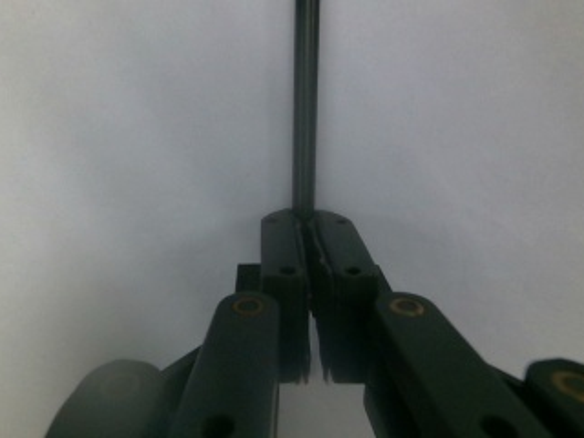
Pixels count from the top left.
Q1. What's the depth of the point at 115,345 in this frame? Report lengths in cm. Roughly is fine. Digits only.
A1. 12

Q2. What's the depth of the point at 471,55 in this frame? Report lengths in cm. Roughly is fine. Digits only.
A2. 10

Q3. What's the depth of the point at 499,177 in this frame? Report lengths in cm. Roughly is fine. Digits only.
A3. 10

Q4. What's the depth of the point at 174,212 in this frame? Report lengths in cm. Roughly is fine. Digits only.
A4. 11

Q5. What's the depth of the point at 75,243 in this frame? Report lengths in cm. Roughly is fine. Digits only.
A5. 11

Q6. What's the depth of the point at 292,19 in this frame? Report lengths in cm. Roughly is fine. Digits only.
A6. 10

Q7. Depth estimate for the point at 285,216, please. Report lengths in cm. Roughly is fine. Digits only.
A7. 10

